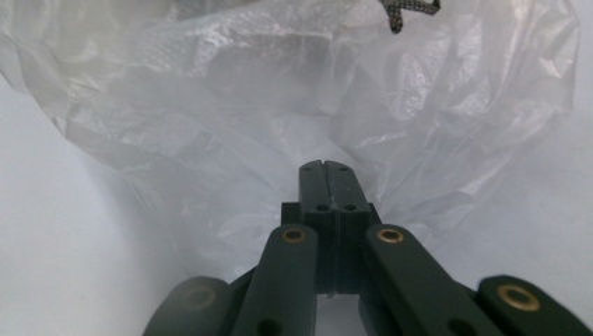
3D dist the point at (188, 202) to the point at (179, 111) = 4.8 centimetres
depth difference (the point at (188, 202) farther than the point at (206, 305)) = 9.4 centimetres
which nearer the point at (129, 144) or the point at (353, 277) = The point at (353, 277)
dist the point at (495, 93) to the point at (223, 220) = 15.9 centimetres
range to the point at (223, 220) = 14.7 centimetres
the point at (495, 93) depth value = 16.3 centimetres
camera depth of the point at (179, 111) = 15.8 centimetres
